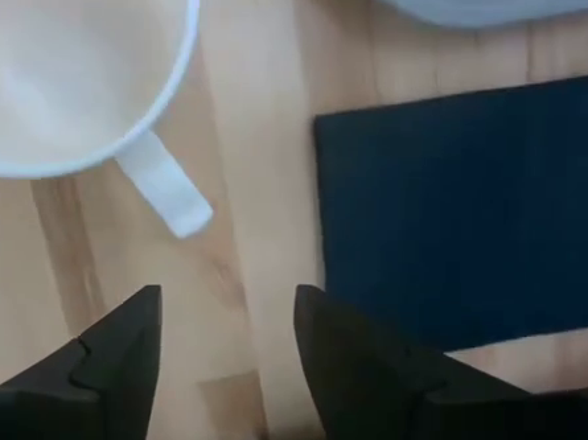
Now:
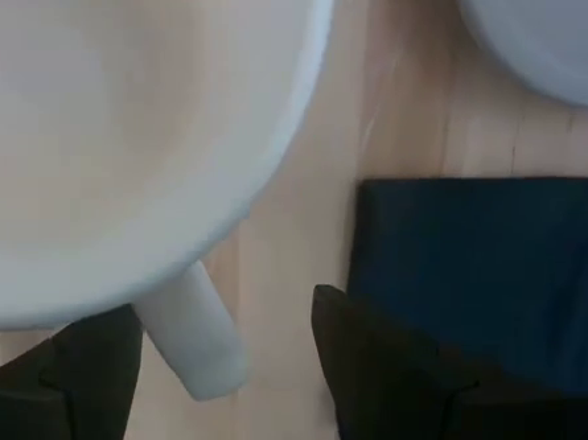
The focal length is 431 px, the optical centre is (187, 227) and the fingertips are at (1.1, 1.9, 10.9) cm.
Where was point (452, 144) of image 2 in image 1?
[382, 80]
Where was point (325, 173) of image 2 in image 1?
[284, 118]
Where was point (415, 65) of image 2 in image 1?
[334, 24]
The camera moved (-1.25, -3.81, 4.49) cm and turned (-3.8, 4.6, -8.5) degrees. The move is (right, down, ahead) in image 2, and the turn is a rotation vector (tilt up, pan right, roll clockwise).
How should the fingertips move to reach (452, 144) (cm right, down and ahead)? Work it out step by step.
Match in image 1: (382, 80)
Lens distortion: small
With the camera's turn undone = (382, 80) rotated by (3.8, -4.6, 8.5) degrees = (367, 81)
Shift in x = 367 - 452 = -85 px
Pixels from centre = 367 - 187 = 180 px
Depth = (focal length * move right - pixels from centre * move ahead) / shift = (431 * (-1.25) - 180 * 4.49) / (-85) = (-538.75 - 808.2) / (-85) = -1346.95 / (-85) = 15.8 cm
Right of the camera = (x - centre x) * depth / focal length = (452 - 187) * 15.8 / 431 = 9.7 cm
Down from the camera = (y - centre y) * depth / focal length = (144 - 227) * 15.8 / 431 = -3.0 cm
Offset = (right, down, depth) - fingertips = (9.7, -3.0, 15.8) - (1.1, 1.9, 10.9) = (8.6, -4.9, 4.9) cm
If I closed now, would that point be between the fingertips? no
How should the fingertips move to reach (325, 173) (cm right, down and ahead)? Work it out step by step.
Match in image 1: (284, 118)
Lens distortion: small
With the camera's turn undone = (284, 118) rotated by (3.8, -4.6, 8.5) degrees = (267, 102)
Shift in y = 102 - 173 = -71 px
Pixels from centre = 102 - 227 = -125 px
Depth = (focal length * move down - pixels from centre * move ahead) / shift = (431 * (-3.81) - (-125) * 4.49) / (-71) = (-1642.11 - (-561.25)) / (-71) = -1080.86 / (-71) = 15.2 cm
Right of the camera = (x - centre x) * depth / focal length = (325 - 187) * 15.2 / 431 = 4.9 cm
Down from the camera = (y - centre y) * depth / focal length = (173 - 227) * 15.2 / 431 = -1.9 cm
Offset = (right, down, depth) - fingertips = (4.9, -1.9, 15.2) - (1.1, 1.9, 10.9) = (3.8, -3.8, 4.3) cm
If I closed now, would that point be between the fingertips? no
